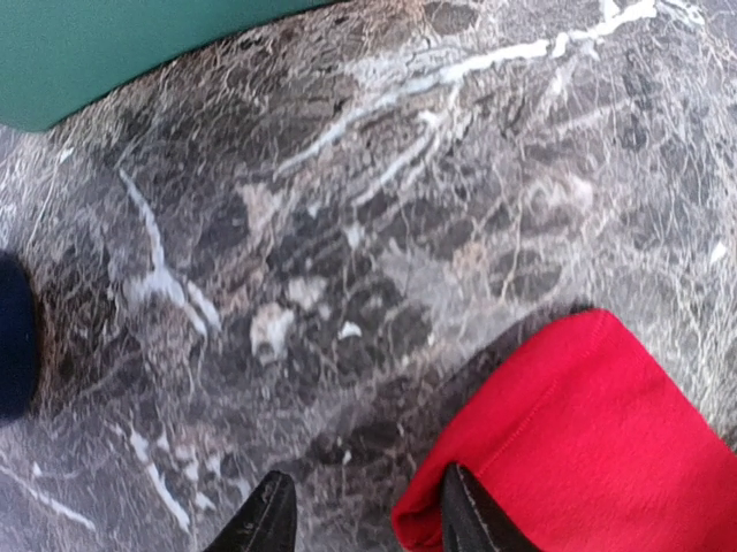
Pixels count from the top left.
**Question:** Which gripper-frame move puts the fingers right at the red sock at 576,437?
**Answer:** Head 2.2 in right, 0.4 in up and 0.1 in forward.

